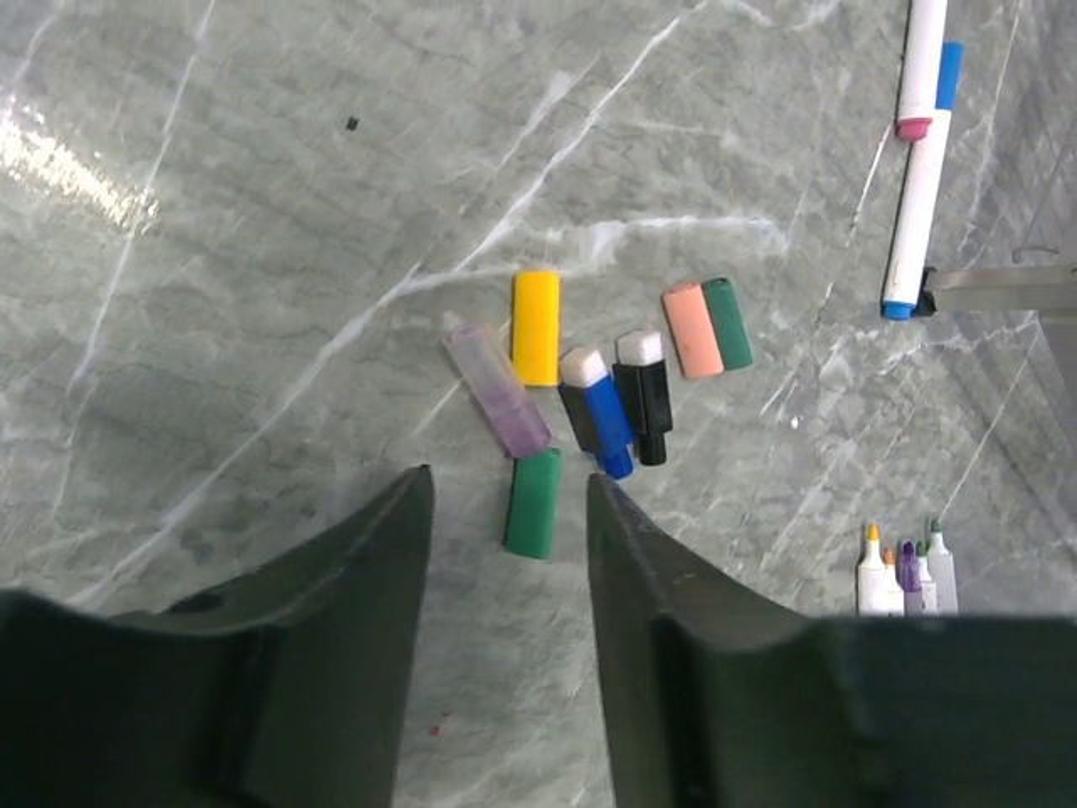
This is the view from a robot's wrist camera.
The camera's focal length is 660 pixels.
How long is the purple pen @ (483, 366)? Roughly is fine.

4 cm

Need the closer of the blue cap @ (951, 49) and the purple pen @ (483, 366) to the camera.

The purple pen

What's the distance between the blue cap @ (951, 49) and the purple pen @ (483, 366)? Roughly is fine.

26 cm

